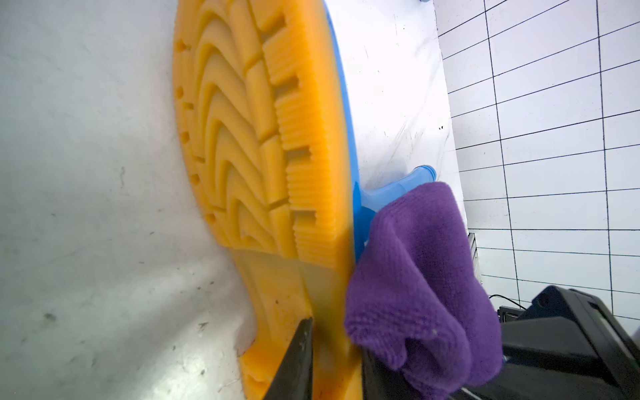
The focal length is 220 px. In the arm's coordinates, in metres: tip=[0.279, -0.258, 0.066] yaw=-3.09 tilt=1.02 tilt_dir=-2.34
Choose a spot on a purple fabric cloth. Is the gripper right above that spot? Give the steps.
Purple fabric cloth: at (421, 313)
Spot straight below the gripper: (328, 327)
Error right in the picture ≈ -0.011 m, after correcting for the viewing angle (in raw pixels, the point is right of the landing spot)
Error up in the picture ≈ 0.016 m
Picture right, in the arm's axes = (cos(yaw), sin(yaw)) = (cos(-3.09), sin(-3.09)) = (-0.999, -0.052)
Picture up, in the arm's axes = (-sin(yaw), cos(yaw)) = (0.052, -0.999)
Move = error right × picture right + error up × picture up = -0.011 × (-0.999, -0.052) + 0.016 × (0.052, -0.999) = (0.012, -0.015) m
Goal = tip + move = (0.279, -0.258) + (0.012, -0.015) = (0.291, -0.273) m
Length of the move = √(0.012² + (-0.015)²) = 0.019 m
Lined up (within 0.02 m)? 0.019 < 0.02, so yes
